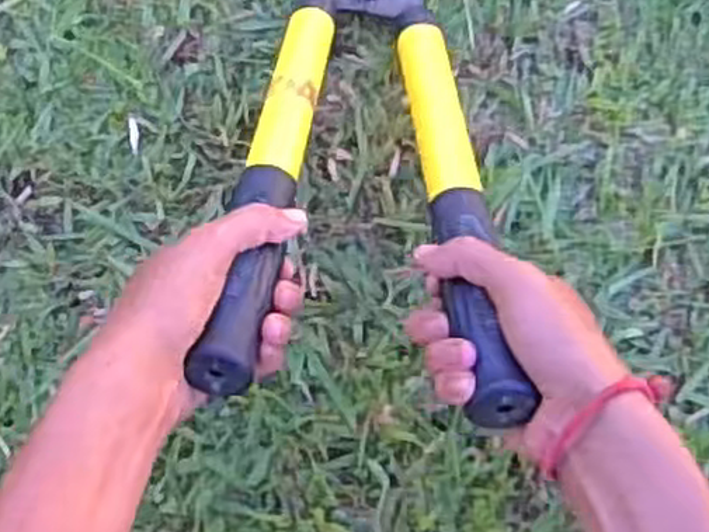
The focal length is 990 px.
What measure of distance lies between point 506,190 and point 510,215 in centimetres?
1.7

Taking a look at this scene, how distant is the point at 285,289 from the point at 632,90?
0.976 feet

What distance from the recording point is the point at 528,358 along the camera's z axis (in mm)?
438

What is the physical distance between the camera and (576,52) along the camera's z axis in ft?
2.13

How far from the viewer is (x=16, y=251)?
0.58m

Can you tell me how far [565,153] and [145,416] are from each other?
0.34 metres

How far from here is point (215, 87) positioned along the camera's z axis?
625 millimetres

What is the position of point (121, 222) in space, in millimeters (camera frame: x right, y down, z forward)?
(-141, -27, 589)

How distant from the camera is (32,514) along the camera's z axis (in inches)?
13.98

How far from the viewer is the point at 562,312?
432 mm

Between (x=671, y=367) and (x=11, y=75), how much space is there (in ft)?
1.43

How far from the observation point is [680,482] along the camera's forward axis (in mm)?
403

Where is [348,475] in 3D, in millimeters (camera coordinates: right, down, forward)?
(-4, 112, 549)

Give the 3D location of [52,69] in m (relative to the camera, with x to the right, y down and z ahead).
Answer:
(-0.194, -0.126, 0.617)

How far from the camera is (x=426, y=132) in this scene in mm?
554

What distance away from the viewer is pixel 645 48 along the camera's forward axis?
25.62 inches

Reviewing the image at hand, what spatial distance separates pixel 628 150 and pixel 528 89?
2.86 inches
